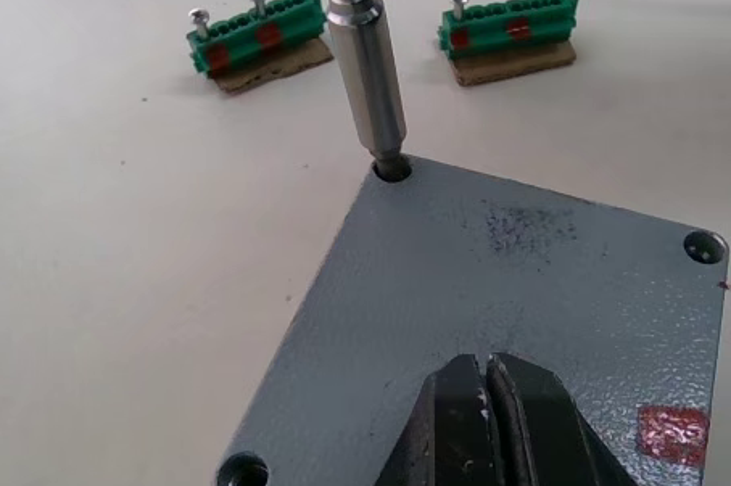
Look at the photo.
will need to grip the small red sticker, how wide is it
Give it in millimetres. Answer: 11 mm
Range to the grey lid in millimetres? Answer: 113 mm
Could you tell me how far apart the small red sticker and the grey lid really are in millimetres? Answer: 32 mm
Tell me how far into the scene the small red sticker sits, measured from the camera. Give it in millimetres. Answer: 101 mm
